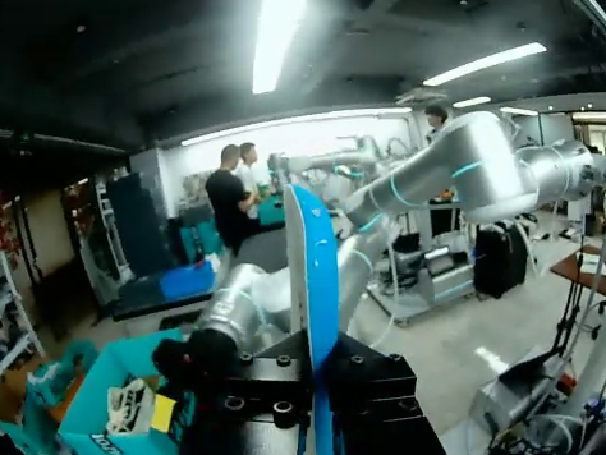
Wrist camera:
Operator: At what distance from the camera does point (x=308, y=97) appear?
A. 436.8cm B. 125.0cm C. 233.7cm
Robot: A
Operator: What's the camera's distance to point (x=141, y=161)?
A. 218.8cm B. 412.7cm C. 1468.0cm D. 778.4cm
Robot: B
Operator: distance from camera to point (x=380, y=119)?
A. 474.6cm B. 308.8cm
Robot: A
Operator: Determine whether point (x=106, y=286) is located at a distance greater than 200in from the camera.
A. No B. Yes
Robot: A
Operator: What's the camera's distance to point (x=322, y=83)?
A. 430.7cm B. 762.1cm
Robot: A
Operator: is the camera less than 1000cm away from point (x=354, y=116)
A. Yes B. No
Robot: A
